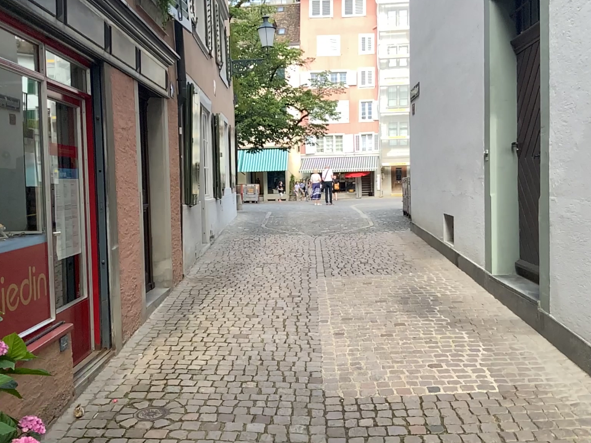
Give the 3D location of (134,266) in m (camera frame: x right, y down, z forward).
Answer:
(-1.31, 0.37, 4.97)

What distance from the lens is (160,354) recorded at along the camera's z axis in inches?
174

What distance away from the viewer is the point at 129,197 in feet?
16.0

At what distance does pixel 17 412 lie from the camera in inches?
97.8

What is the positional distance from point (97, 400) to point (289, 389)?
1.15 metres

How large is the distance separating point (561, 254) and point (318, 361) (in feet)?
6.11

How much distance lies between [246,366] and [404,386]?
1090 millimetres

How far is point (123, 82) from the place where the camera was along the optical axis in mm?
4843

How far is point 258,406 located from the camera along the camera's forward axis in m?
3.55

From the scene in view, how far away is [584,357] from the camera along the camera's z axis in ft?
12.9

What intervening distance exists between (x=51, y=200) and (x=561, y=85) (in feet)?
11.3

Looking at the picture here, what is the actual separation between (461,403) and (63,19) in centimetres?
324

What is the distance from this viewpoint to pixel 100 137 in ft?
14.4

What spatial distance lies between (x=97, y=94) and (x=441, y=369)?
3.06 m

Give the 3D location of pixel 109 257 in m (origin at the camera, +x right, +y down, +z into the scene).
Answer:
(-1.39, 0.27, 4.51)

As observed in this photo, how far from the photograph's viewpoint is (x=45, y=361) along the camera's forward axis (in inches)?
129

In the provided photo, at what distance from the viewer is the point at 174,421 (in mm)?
3340

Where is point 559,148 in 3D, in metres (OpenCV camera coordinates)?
(1.85, -0.51, 4.31)
